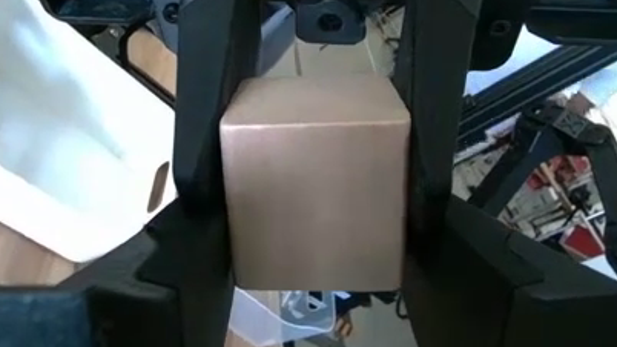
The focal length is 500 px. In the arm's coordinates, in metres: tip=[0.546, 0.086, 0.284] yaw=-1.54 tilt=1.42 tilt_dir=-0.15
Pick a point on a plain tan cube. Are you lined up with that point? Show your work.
Plain tan cube: pixel (312, 131)
Spot straight below the gripper: below the image
Error right in the image ≈ -0.021 m
Error up in the image ≈ -0.013 m, ignoring height (the point only appears above the landing spot because of the viewpoint)
Image right, in the arm's axes = (cos(yaw), sin(yaw)) = (cos(-1.54), sin(-1.54)) = (0.031, -1.000)
Image up, in the arm's axes = (-sin(yaw), cos(yaw)) = (1.000, 0.031)
Move = error right × image right + error up × image up = -0.021 × (0.031, -1.000) + (-0.013) × (1.000, 0.031) = (-0.014, 0.021) m
Goal = tip + move = (0.546, 0.086) + (-0.014, 0.021) = (0.532, 0.107) m
Distance to move = √((-0.014)² + 0.021²) = 0.025 m
Lined up (within 0.02 m)? 0.025 ≥ 0.02, so no
